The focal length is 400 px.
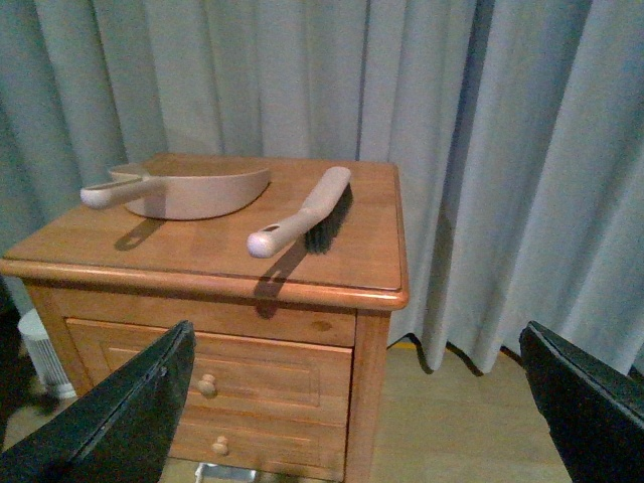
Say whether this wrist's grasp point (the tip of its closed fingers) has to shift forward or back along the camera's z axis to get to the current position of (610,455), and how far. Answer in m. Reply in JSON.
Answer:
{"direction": "back", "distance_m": 0.027}

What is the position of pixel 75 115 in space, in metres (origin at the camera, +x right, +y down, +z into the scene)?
(-0.461, -0.246, 0.743)

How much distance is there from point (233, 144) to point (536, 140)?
1.869ft

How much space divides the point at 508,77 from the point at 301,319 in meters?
0.53

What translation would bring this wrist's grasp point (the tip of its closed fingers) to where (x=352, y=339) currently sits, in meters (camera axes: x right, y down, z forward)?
(0.028, 0.086, 0.367)

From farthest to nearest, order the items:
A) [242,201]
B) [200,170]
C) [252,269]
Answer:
[200,170] → [242,201] → [252,269]

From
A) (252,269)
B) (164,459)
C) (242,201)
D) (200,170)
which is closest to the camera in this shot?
(164,459)

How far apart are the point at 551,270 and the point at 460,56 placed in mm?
502

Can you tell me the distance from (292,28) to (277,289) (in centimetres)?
46.8

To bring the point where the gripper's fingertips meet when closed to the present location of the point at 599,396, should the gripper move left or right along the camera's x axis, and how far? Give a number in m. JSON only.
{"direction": "right", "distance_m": 0.045}

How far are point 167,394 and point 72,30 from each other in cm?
80.7

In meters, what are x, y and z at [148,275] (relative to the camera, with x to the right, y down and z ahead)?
(-0.196, 0.033, 0.450)

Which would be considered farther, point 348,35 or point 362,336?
point 348,35

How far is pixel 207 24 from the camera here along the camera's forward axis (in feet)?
2.22

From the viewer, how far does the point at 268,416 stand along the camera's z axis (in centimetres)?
57.0

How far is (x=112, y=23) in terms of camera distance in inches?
27.31

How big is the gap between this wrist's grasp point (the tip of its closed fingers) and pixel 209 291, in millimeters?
367

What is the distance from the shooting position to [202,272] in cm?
44.8

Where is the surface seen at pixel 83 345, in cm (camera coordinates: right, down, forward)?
(-32.4, 13.5, 53.9)

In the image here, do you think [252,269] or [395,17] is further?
[395,17]

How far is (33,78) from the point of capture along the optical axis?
0.73 m

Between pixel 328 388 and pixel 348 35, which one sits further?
pixel 348 35

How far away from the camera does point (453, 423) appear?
898 mm

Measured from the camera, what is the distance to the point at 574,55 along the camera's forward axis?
2.054 feet

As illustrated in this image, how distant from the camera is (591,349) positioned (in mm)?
969

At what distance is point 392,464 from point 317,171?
23.81 inches

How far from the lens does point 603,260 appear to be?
2.597ft
